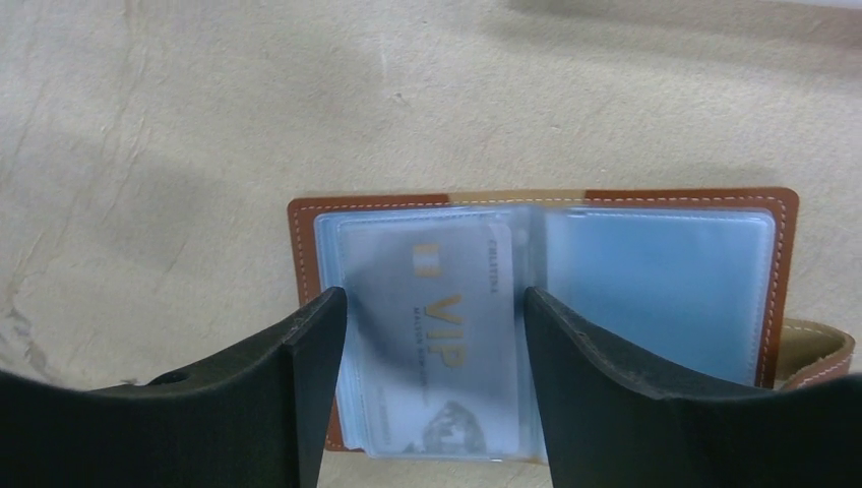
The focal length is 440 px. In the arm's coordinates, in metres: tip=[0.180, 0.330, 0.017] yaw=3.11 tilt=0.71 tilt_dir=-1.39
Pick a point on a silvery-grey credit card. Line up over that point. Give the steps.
Silvery-grey credit card: pixel (446, 336)
Where the gripper would land: (434, 296)
Gap right in the image: about 0.003 m
Gap up in the image: about -0.014 m
Image right, in the arm's axes = (cos(yaw), sin(yaw)) = (cos(3.11), sin(3.11)) = (-1.000, 0.032)
Image up, in the arm's axes = (-sin(yaw), cos(yaw)) = (-0.032, -1.000)
Move = gap right * image right + gap up * image up = 0.003 * (-1.000, 0.032) + (-0.014) * (-0.032, -1.000) = (-0.003, 0.014) m
Target = tip + move = (0.180, 0.330) + (-0.003, 0.014) = (0.177, 0.344) m
Length of the move = sqrt((-0.003)^2 + 0.014^2) = 0.014 m
Lined up to begin with (within 0.02 m)? 0.014 < 0.02, so yes
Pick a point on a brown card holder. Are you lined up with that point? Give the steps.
Brown card holder: pixel (660, 275)
Where the gripper would land: (434, 296)
Gap right in the image: about 0.071 m
Gap up in the image: about 0.010 m
Image right, in the arm's axes = (cos(yaw), sin(yaw)) = (cos(3.11), sin(3.11)) = (-1.000, 0.032)
Image up, in the arm's axes = (-sin(yaw), cos(yaw)) = (-0.032, -1.000)
Move = gap right * image right + gap up * image up = 0.071 * (-1.000, 0.032) + 0.010 * (-0.032, -1.000) = (-0.071, -0.008) m
Target = tip + move = (0.180, 0.330) + (-0.071, -0.008) = (0.109, 0.322) m
Length of the move = sqrt((-0.071)^2 + (-0.008)^2) = 0.071 m
Lined up (within 0.02 m)? 0.071 >= 0.02, so no
